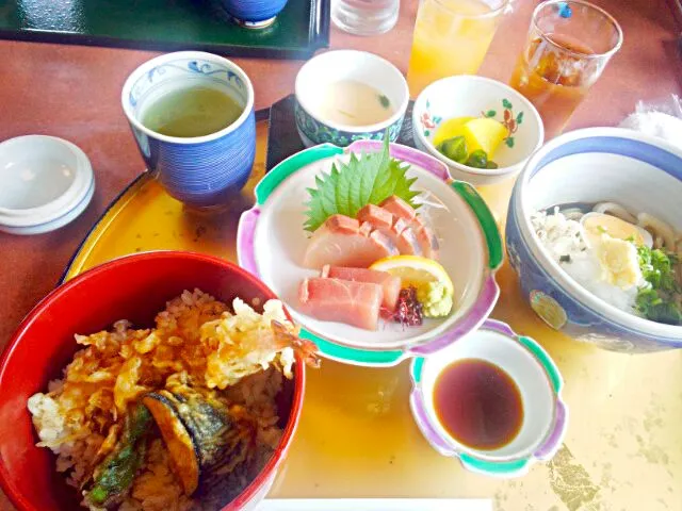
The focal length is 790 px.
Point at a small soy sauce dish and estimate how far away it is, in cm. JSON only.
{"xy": [490, 401], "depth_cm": 45.5}
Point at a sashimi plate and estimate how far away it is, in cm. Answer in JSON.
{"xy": [450, 226], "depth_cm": 50.2}
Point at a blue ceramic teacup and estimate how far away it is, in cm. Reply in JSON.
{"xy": [199, 153], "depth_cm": 44.5}
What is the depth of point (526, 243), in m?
0.438
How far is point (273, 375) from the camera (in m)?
0.394
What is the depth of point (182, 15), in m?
0.654
